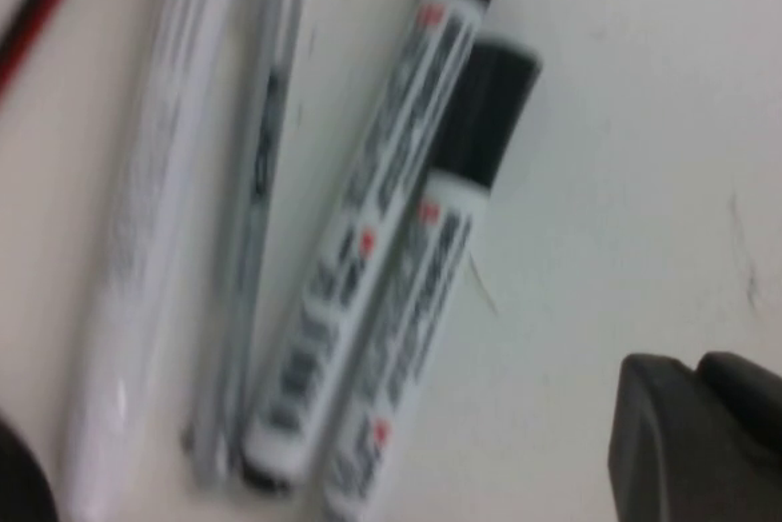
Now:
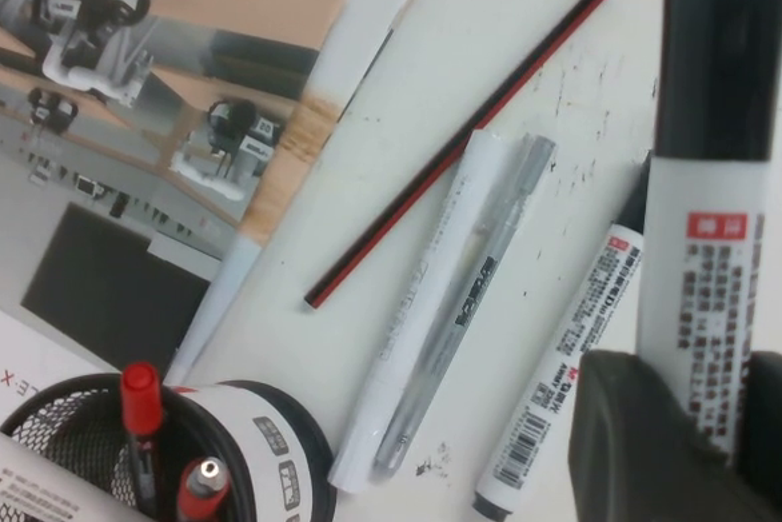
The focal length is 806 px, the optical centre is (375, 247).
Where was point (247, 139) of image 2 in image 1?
out of view
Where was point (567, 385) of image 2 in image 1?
[360, 261]
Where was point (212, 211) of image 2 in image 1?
out of view
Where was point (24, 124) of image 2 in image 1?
out of view
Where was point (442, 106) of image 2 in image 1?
out of view
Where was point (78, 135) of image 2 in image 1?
out of view
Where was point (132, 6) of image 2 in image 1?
out of view
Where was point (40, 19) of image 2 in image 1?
out of view
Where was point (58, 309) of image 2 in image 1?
out of view
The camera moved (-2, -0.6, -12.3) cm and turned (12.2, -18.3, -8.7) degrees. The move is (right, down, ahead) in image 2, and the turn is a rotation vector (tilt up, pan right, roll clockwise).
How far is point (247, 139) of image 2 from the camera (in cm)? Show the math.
Match in image 1: out of view, so can't triangulate
Depth by eye ≈ 30.6 cm
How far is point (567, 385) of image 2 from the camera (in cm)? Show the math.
Match in image 1: (360, 261)
Lens distortion: small
Corrected for the turn = (360, 261) rotated by (-12.2, 18.3, 8.7) degrees = (612, 460)
Shift in y = 460 - 385 = 75 px
Pixels from centre = 460 - 247 = 213 px
Depth = (focal length * move down - pixels from centre * move ahead) / shift = (806 * (-0.6) - 213 * (-12.3)) / 75 = (-483.6 - (-2619.9)) / 75 = 2136.3 / 75 = 28.5 cm
